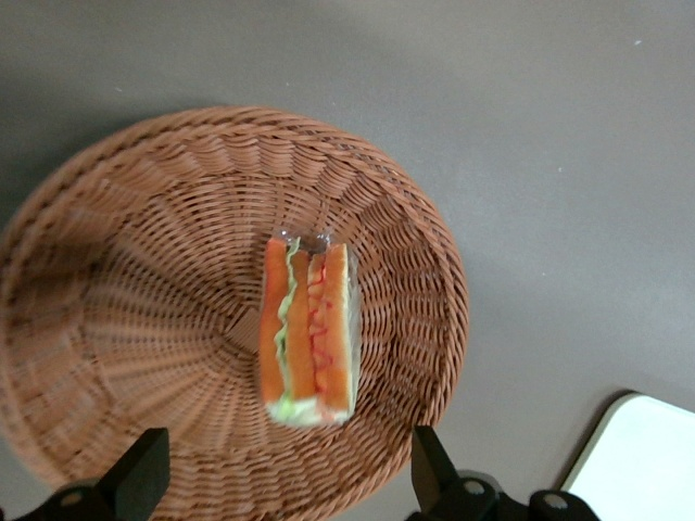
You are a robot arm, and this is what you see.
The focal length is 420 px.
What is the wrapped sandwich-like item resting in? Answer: It's resting in the woven basket.
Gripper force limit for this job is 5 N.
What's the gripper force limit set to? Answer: 5 N
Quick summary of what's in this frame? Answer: A wrapped sandwich-like item sits in a round woven basket on a grey surface, with black gripper fingers at the bottom edge and part of a white object at the lower right.
Which object has the greater depth, pixel <32, 130> or pixel <462, 97>? Answer: Pixel <462, 97>.
Pixel <137, 90> or the sandwich located at <310, 331>: which one is farther away from the camera? Answer: Pixel <137, 90>.
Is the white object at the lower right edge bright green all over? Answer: No, it's white.
